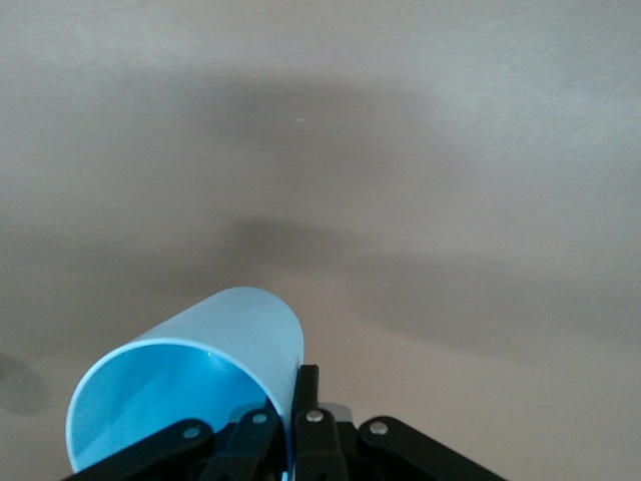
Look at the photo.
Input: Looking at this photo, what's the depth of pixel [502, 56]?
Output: Pixel [502, 56] sits about 8.7 inches away.
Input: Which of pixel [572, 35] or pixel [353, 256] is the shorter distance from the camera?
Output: Pixel [572, 35] is the nearer one.
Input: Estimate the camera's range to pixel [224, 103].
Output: Depth: 10.2 inches.
